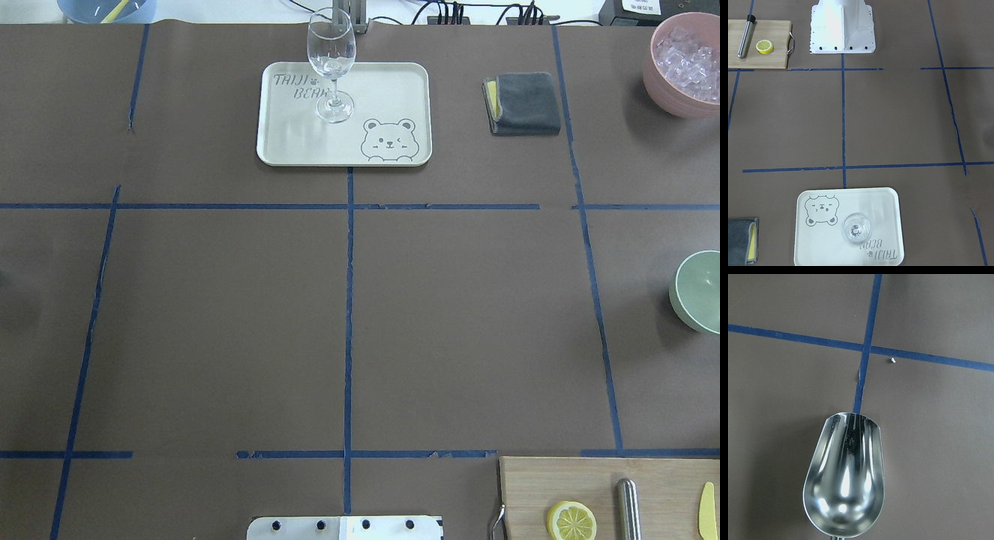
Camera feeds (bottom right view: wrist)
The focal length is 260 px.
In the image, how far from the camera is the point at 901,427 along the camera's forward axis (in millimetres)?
346

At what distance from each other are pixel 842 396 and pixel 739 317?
17.6 cm

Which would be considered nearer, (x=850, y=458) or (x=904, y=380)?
(x=850, y=458)

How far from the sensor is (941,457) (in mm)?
348

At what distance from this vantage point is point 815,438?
34.0 cm

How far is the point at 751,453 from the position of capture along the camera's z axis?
0.34 m

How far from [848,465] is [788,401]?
0.12 m

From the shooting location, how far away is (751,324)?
340 mm

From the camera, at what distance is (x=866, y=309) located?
347mm

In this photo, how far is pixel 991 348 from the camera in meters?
0.35

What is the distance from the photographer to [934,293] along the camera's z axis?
35.1 centimetres

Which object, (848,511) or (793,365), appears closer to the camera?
(848,511)

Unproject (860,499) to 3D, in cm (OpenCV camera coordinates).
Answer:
(-0.1, 11.2, 31.3)

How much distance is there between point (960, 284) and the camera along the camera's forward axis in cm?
35.3

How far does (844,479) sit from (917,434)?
114 millimetres

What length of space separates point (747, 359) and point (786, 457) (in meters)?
0.14

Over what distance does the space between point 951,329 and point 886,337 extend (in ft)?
0.29

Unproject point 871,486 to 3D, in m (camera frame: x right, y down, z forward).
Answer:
(0.013, 0.099, 0.319)

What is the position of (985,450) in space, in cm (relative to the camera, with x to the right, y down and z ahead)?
(16.6, 5.7, 35.0)

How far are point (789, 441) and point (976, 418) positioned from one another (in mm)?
252
